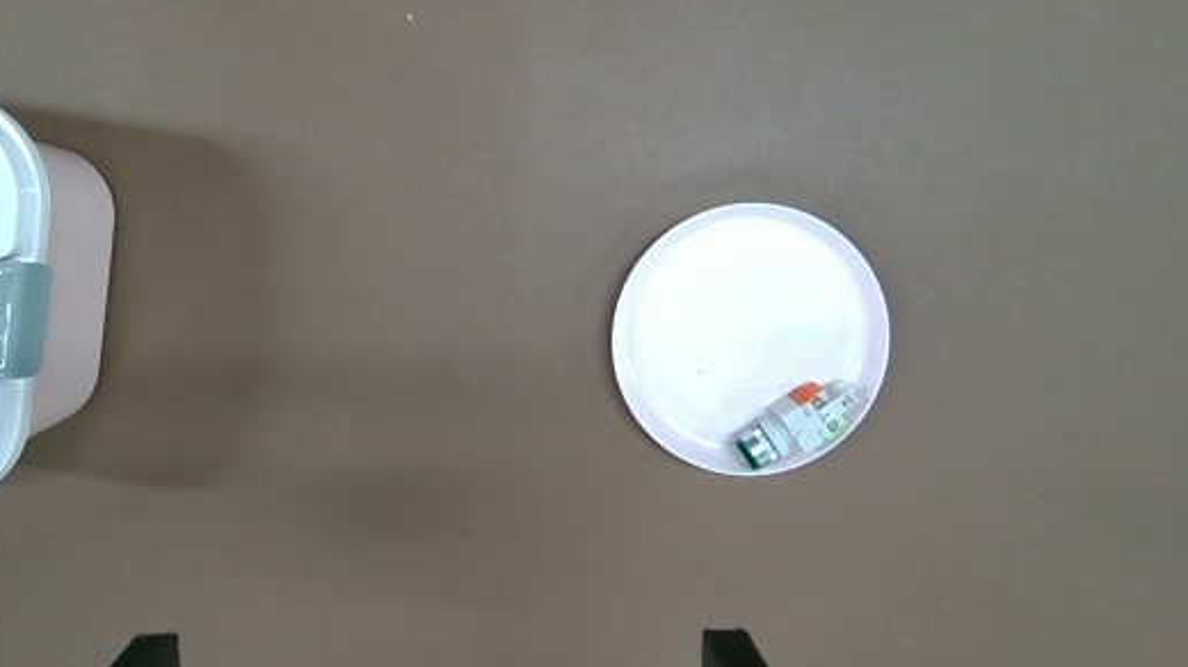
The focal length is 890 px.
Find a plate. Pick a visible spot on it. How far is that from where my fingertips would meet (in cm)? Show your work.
Where the fingertips would meet: at (442, 647), depth ≈ 16.4 cm
Plate: at (752, 300), depth ≈ 61.4 cm
Ahead = object depth − fingertip depth = 61.4 − 16.4 = 45.0 cm
Right of the fingertips ≈ 18.6 cm
Down from the fingertips ≈ -7.7 cm
Total distance = √(ahead² + right² + down²) = √(45.0² + 18.6² + (-7.7)²) = 49.3 cm
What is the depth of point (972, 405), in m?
0.61
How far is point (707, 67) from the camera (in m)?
0.60
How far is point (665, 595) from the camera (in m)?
0.64
